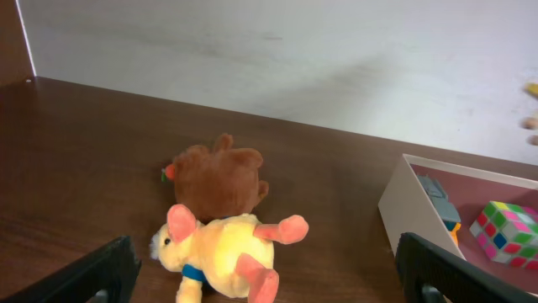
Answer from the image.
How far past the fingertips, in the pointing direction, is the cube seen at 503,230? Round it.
19 cm.
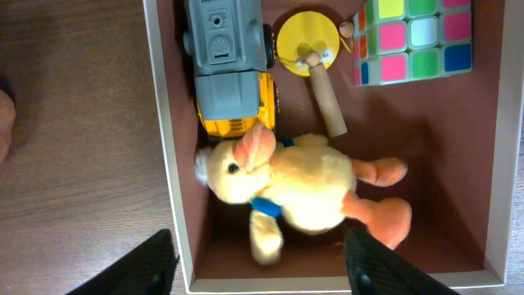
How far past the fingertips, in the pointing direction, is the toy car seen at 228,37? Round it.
10 cm.
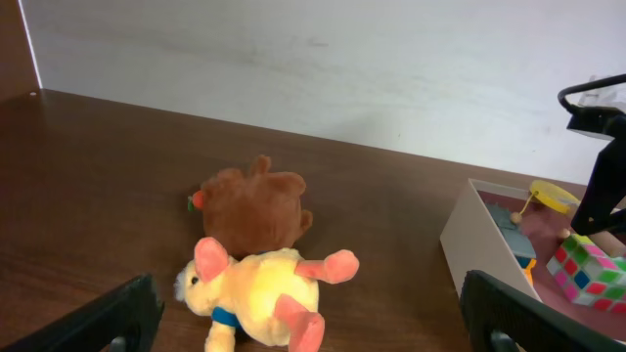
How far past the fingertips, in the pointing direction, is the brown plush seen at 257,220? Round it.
17 cm.
